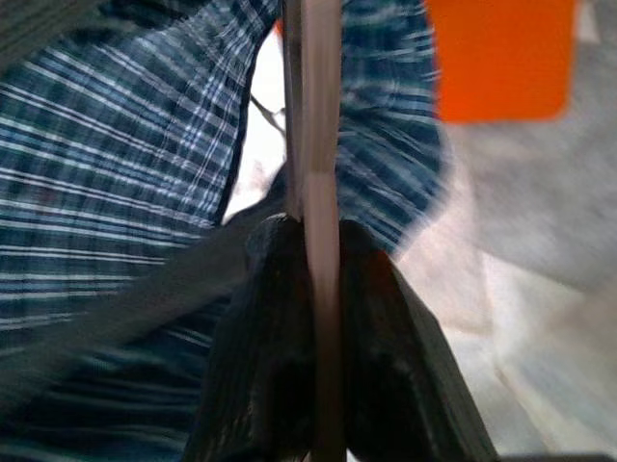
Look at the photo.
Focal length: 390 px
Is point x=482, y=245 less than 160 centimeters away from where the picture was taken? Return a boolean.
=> true
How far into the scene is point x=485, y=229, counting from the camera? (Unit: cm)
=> Approximately 74.3 centimeters.
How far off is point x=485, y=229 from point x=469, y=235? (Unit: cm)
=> About 3.1 centimeters.
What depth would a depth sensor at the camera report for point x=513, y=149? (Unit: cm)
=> It's 77.7 centimeters away.
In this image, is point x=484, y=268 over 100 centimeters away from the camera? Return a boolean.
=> false
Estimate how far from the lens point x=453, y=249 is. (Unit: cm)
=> 75.8 centimeters or so.
